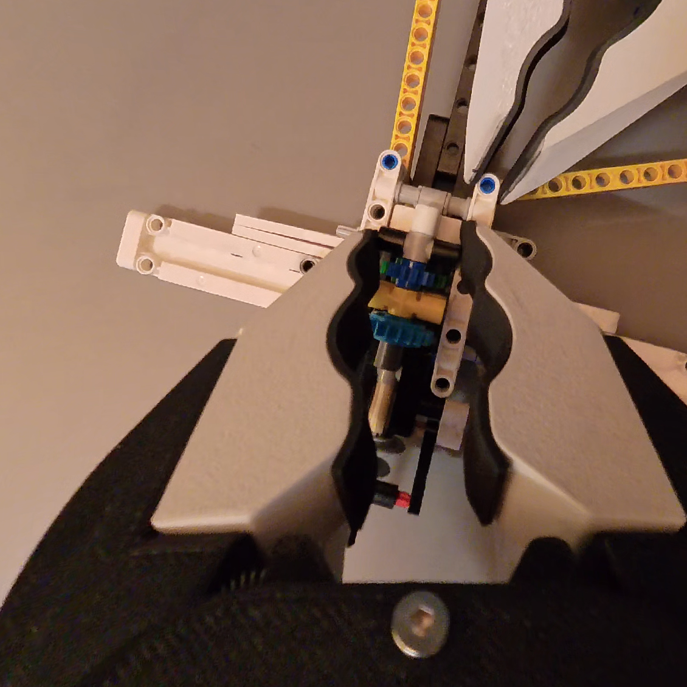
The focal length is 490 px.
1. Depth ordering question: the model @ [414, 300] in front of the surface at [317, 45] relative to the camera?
Yes.
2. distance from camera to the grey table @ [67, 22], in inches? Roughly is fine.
Around 9 inches.
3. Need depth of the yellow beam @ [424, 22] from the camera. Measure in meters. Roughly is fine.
I'd estimate 0.15 meters.
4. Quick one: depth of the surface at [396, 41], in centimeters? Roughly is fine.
About 20 centimeters from the camera.
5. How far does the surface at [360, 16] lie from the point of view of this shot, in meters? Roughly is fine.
Depth: 0.20 meters.
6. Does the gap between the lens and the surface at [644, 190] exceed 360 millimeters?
No.
